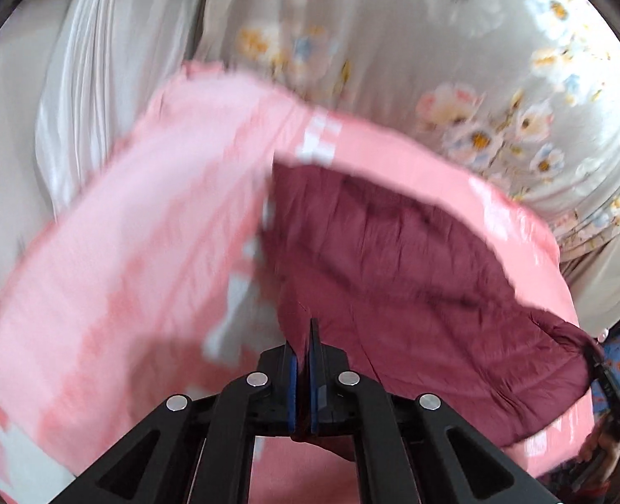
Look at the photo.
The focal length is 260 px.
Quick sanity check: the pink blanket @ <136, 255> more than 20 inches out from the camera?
No.
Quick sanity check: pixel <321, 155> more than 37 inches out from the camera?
No.
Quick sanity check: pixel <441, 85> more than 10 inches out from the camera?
Yes.
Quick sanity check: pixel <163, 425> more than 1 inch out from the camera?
Yes.
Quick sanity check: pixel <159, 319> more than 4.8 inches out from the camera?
Yes.
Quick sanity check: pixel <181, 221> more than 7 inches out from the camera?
Yes.
